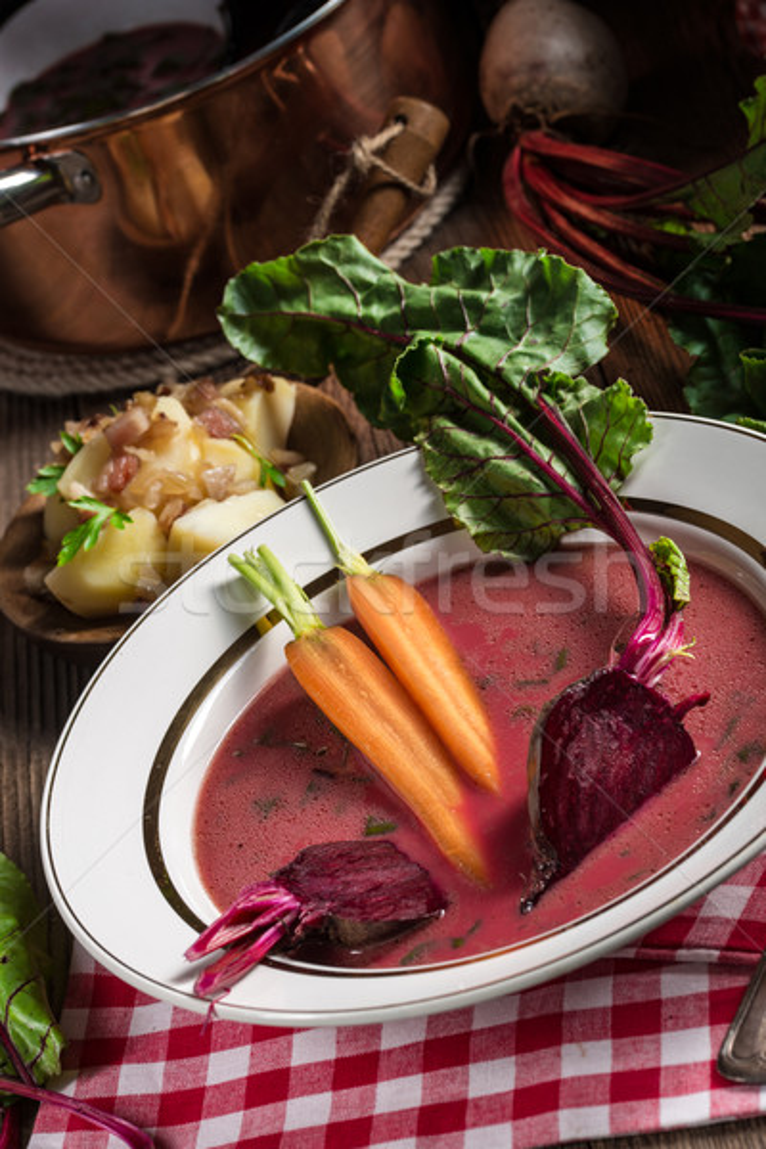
So how far away from us is the boiled potato at column 113, row 569 in this picture? Reply in plain English.
Answer: The camera sees the boiled potato at column 113, row 569 at a depth of 64.6 cm.
What's the camera's distance to the chopped parsley at column 89, row 525? Reply in plain English.
Answer: By my estimate, the chopped parsley at column 89, row 525 is 64.2 cm from the camera.
distance camera the baby carrot at column 368, row 711
Reply in plain English.
Answer: By my estimate, the baby carrot at column 368, row 711 is 56.6 cm from the camera.
nearer the camera? the spot at pixel column 734, row 734 or the spot at pixel column 154, row 25
Reply in plain English.
Answer: When the spot at pixel column 734, row 734 and the spot at pixel column 154, row 25 are compared by distance to the camera, the closer is the spot at pixel column 734, row 734.
If I'm looking through this camera, how far away is the spot at pixel column 575, row 847? Reply in plain English.
Answer: The z-distance from the camera to the spot at pixel column 575, row 847 is 51.0 cm.
